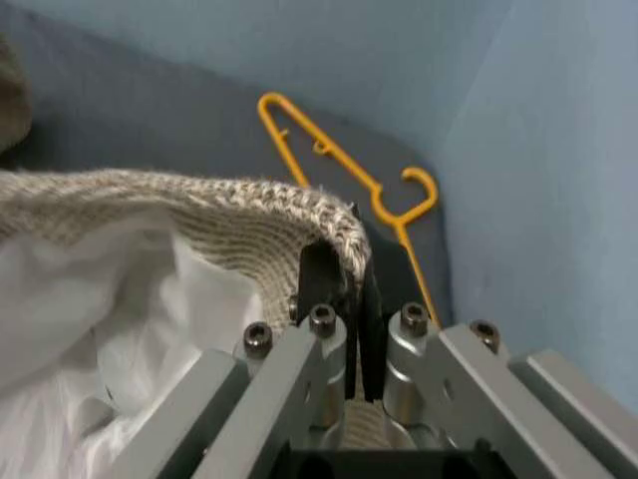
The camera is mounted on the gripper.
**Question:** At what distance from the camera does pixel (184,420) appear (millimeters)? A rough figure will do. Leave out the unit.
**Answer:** 64

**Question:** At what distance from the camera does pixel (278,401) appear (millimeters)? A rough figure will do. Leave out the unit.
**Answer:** 66

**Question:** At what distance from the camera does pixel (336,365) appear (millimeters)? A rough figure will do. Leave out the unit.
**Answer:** 91

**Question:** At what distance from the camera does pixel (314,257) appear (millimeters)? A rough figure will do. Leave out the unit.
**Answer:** 120

